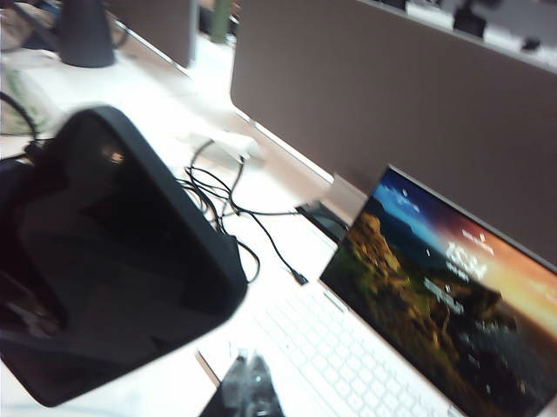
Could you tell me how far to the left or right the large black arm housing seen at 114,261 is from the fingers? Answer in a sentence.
To line the gripper up with the large black arm housing seen at 114,261, it needs to move 2.0 in to the left.
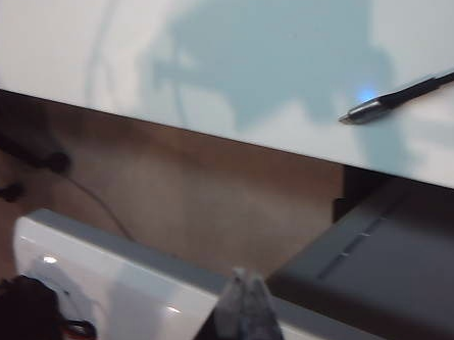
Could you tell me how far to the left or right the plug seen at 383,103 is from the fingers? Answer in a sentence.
To line the gripper up with the plug seen at 383,103, it needs to move 2.0 in to the right.
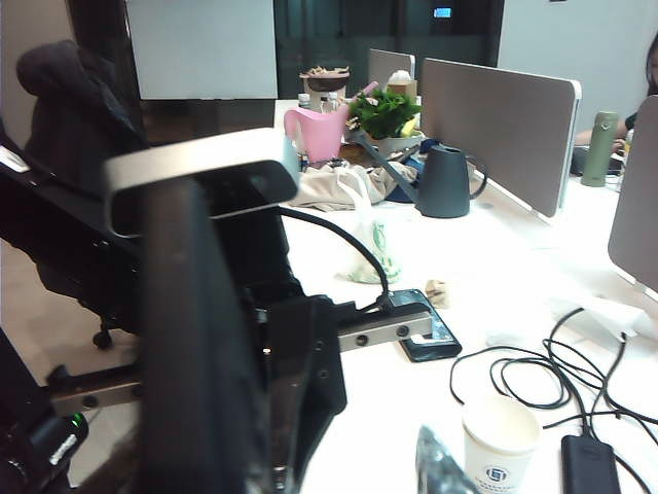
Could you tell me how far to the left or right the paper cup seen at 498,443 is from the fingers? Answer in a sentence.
To line the gripper up with the paper cup seen at 498,443, it needs to move 6.2 in to the right.
